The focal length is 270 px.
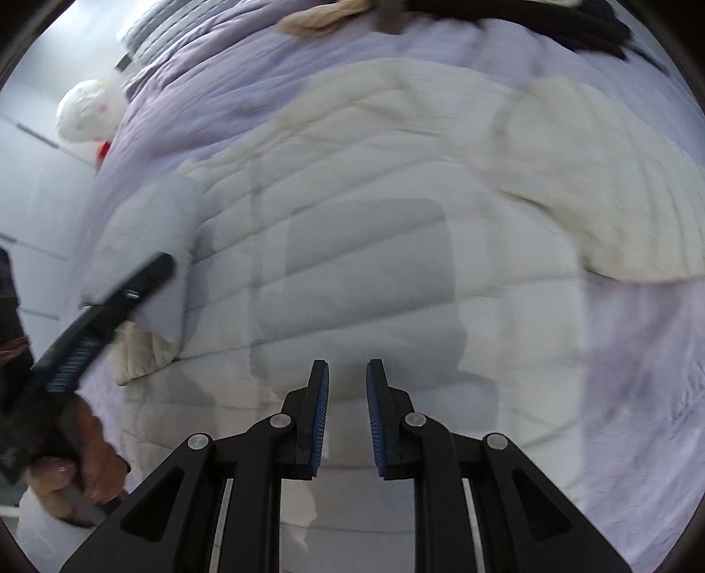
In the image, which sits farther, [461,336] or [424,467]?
[461,336]

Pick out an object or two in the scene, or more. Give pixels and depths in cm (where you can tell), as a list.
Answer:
- jacket [396,176]: 14.4 cm
- white plush toy [88,110]

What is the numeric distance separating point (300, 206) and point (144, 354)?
0.205 m

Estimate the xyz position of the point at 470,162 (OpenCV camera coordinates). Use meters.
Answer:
(0.072, -0.081, 0.130)

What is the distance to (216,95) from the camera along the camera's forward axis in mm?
350

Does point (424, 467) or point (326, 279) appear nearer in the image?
point (424, 467)

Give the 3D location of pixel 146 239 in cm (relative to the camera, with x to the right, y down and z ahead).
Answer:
(-14.4, -4.5, 14.9)

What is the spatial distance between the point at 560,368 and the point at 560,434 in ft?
0.126

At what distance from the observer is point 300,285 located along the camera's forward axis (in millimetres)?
154

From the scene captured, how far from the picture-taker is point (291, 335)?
15.4 cm

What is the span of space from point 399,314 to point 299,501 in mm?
129

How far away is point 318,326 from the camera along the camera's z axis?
0.149m

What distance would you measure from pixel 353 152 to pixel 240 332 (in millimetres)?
142

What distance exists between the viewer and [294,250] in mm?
159

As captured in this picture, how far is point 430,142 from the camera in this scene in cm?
14.3

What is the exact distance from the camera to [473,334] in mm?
121

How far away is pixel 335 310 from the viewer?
0.478ft

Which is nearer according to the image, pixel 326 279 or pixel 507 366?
pixel 507 366
